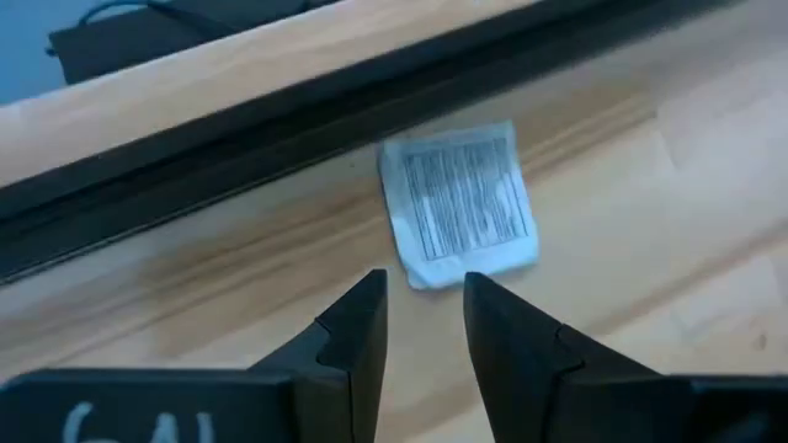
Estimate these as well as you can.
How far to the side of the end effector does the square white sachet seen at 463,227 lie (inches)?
About 0.5 in right, I think.
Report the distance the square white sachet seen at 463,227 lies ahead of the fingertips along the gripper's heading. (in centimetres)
Something like 2.9 cm.
